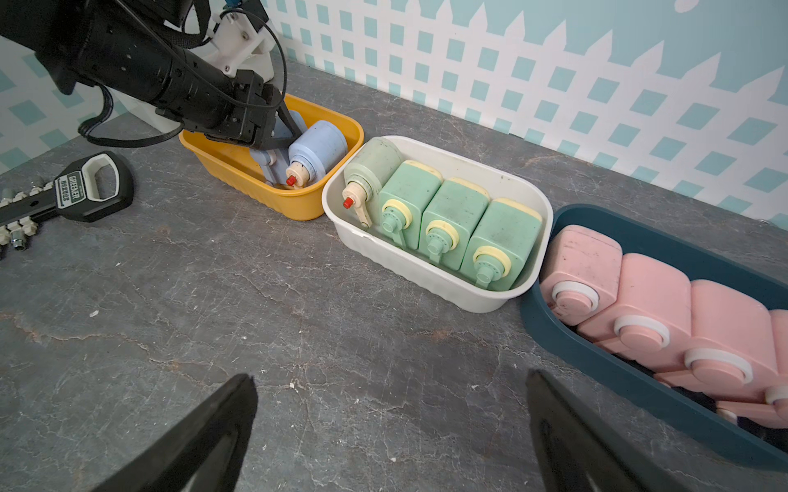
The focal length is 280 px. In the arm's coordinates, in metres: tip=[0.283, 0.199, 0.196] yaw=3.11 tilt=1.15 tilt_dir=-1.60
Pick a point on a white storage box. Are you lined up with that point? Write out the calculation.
White storage box: pixel (477, 299)
Where the gripper would land, going straight down: (385, 446)
Error right in the picture ≈ 0.088 m
Error up in the picture ≈ 0.108 m
Picture right, in the arm's axes = (cos(yaw), sin(yaw)) = (cos(3.11), sin(3.11)) = (-1.000, 0.032)
Picture up, in the arm's axes = (-sin(yaw), cos(yaw)) = (-0.032, -1.000)
Move = error right × picture right + error up × picture up = 0.088 × (-1.000, 0.032) + 0.108 × (-0.032, -1.000) = (-0.091, -0.105) m
Goal = tip + move = (0.283, 0.199) + (-0.091, -0.105) = (0.192, 0.094) m
Length of the move = √((-0.091)² + (-0.105)²) = 0.139 m
Lined up (within 0.02 m)? 0.139 ≥ 0.02, so no
